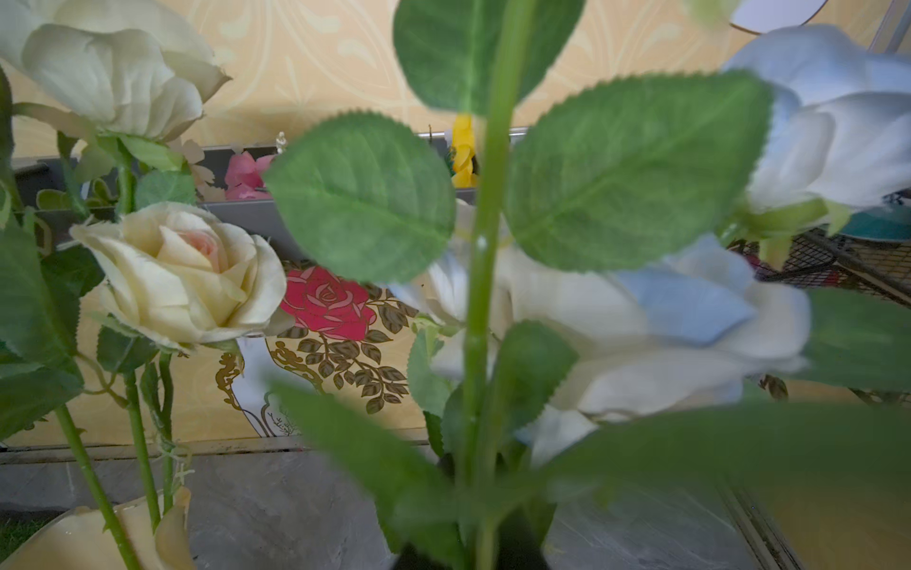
[request] If columns are counted from the image's left edge, is the green stem seen at [112, 527]'s column number minus the pale blue-white rose seen at [836, 155]'s positive or negative?
[reply] negative
[request] If a robot told to pick up whichever of the green stem seen at [112, 527] or the pale blue-white rose seen at [836, 155] is on the right grabbed the wrong one, which did it grab?
[reply] the green stem
[request] If depth is the z coordinate along the optical axis, pointing away from the lens, is the depth of the green stem seen at [112, 527] lower than that of the pale blue-white rose seen at [836, 155]?
[reply] no
[request] Viewed upside down, would the pale blue-white rose seen at [836, 155] look lower in the photo than the green stem seen at [112, 527]?
[reply] yes
